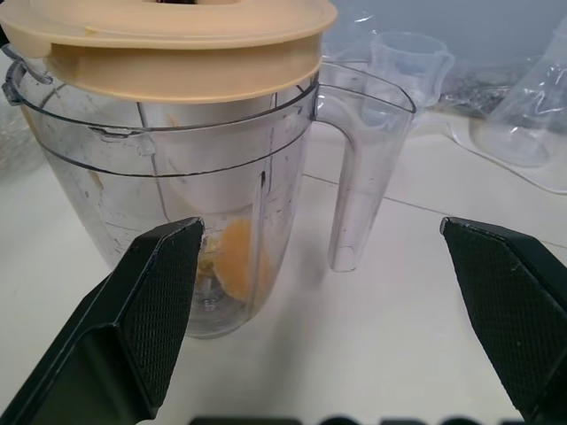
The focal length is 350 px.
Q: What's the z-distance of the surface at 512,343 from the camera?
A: 2.8 inches
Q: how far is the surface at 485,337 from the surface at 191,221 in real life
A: 3.1 inches
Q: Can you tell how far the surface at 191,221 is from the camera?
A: 3.8 inches
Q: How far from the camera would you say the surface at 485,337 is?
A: 3.1 inches
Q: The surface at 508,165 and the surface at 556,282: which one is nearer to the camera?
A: the surface at 556,282
